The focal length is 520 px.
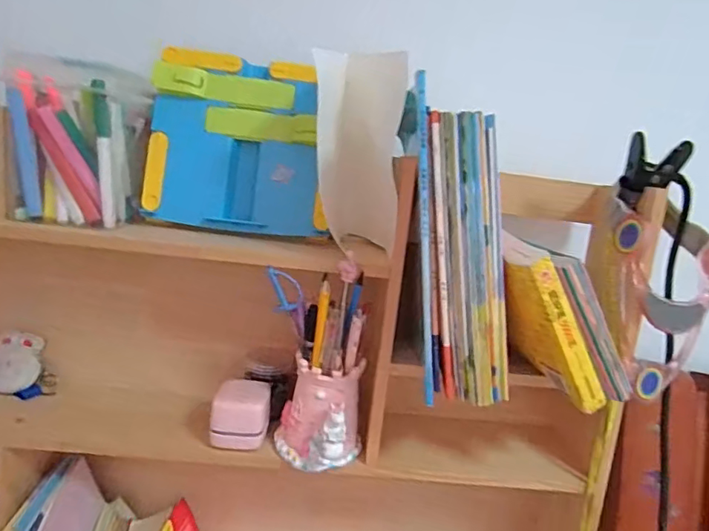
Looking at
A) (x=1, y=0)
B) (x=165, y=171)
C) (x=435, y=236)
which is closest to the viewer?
(x=435, y=236)

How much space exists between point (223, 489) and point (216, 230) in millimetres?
354

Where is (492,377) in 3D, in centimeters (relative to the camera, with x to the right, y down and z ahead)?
(12.6, 10.2, 46.4)

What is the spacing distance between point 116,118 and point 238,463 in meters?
0.373

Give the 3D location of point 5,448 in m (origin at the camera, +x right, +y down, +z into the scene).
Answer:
(-0.353, 0.186, 0.544)

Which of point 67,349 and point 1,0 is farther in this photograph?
point 1,0

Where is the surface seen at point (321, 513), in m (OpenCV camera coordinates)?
(-0.045, 0.337, 0.704)

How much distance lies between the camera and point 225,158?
0.593 m

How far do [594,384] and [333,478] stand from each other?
0.383m

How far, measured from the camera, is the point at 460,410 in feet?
2.069

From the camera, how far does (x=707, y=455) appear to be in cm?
63.4

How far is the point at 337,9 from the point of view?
127.4cm

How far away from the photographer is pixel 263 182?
0.596 metres

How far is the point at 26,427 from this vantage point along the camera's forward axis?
1.855ft

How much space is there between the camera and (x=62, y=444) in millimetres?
540

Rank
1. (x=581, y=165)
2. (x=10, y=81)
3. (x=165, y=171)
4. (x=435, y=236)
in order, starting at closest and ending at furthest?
(x=435, y=236) → (x=10, y=81) → (x=165, y=171) → (x=581, y=165)

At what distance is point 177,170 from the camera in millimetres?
588

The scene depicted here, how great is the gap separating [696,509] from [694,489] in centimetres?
2.4

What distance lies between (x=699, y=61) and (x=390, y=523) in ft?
3.648

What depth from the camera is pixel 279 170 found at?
1.944ft

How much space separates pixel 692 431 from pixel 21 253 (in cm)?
85.5

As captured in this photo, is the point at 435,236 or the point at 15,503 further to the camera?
the point at 15,503

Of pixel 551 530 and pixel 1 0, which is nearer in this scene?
pixel 551 530
